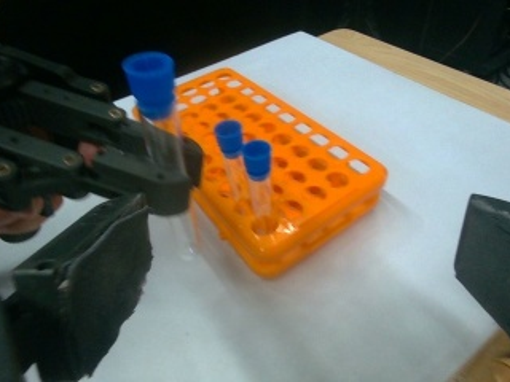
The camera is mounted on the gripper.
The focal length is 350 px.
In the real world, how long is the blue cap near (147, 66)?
0.023 m
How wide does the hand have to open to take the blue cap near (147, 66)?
0.014 m
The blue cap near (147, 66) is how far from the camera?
0.117 m
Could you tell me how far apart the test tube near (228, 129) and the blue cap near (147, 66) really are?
0.083 m
